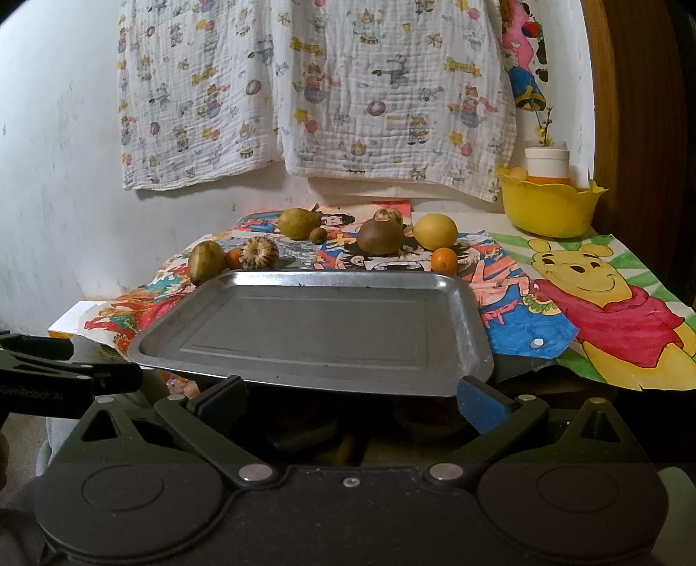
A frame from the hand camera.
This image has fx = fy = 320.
### How far back from the lens is the surface at (149, 341)? Use centimeters. Round it.
The distance from the camera to the surface at (149, 341) is 26 centimeters.

### Find the distance between the surface at (133, 220) and the camera. Use centimeters. Round it.
The estimated depth of the surface at (133, 220) from the camera is 80 centimeters.

### What is the depth value of the surface at (457, 113)? Use centimeters. Round it.
The surface at (457, 113) lies at roughly 52 centimeters from the camera.

### What distance is the surface at (149, 285) from the camera at? Use centimeters. Round it.
The surface at (149, 285) lies at roughly 42 centimeters from the camera.

### Looking at this photo, is the surface at (359, 295) farther from the camera than the surface at (280, 171)? (yes/no)
No.

### The surface at (149, 341) is how far from the surface at (566, 385)? Use centimeters. Round it.
The surface at (149, 341) lies at a distance from the surface at (566, 385) of about 36 centimeters.

### What's the distance from my viewpoint to the surface at (566, 385)? Use centimeters. Round it.
The distance between the lens and the surface at (566, 385) is 20 centimeters.

### Roughly how far is the surface at (133, 220) from the surface at (359, 295) in the actual scene? Use centimeters. Round it.
The real-world distance between the surface at (133, 220) and the surface at (359, 295) is approximately 83 centimeters.

